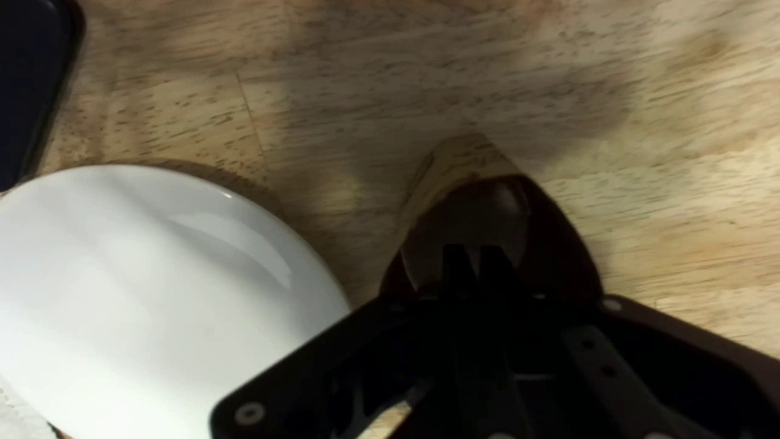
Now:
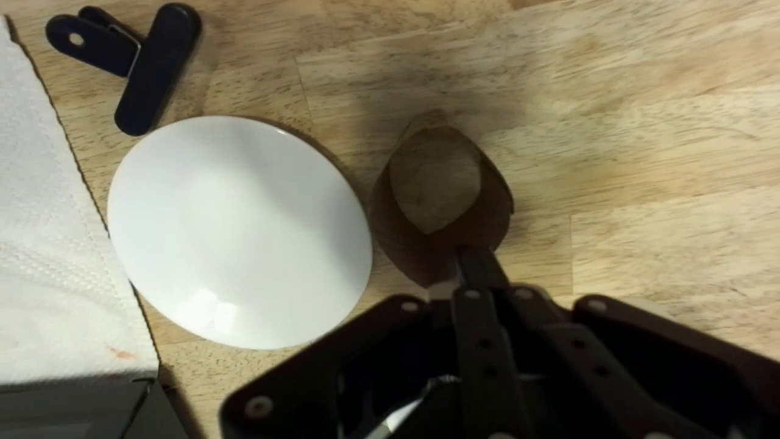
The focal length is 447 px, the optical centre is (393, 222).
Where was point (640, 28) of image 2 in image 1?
out of view
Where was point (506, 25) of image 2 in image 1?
[576, 16]
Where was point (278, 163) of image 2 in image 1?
[217, 230]
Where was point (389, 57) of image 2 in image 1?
[385, 68]
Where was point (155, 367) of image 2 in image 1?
out of view
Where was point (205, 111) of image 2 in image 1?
[104, 152]
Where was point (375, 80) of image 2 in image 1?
[363, 104]
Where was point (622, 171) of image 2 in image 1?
[742, 239]
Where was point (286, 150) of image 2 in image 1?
[228, 213]
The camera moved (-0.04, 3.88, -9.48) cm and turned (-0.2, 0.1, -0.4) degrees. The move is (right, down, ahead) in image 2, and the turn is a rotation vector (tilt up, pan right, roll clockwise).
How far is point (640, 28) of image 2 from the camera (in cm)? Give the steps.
Match in image 1: out of view, so can't triangulate
Depth by eye ≈ 24.1 cm
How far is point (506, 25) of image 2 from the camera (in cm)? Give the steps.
Match in image 1: (576, 16)
Lens distortion: small
Without the rotation = (576, 16) rotated by (0.2, -0.1, 0.4) degrees = (577, 16)
Shift in x = 577 - 506 = 71 px
Pixels from centre = 577 - 393 = 184 px
Depth = (focal length · move right - pixels from centre · move ahead) / shift = (447 · (-0.04) - 184 · (-9.48)) / 71 = (-17.88 - (-1744.32)) / 71 = 1726.44 / 71 = 24.3 cm
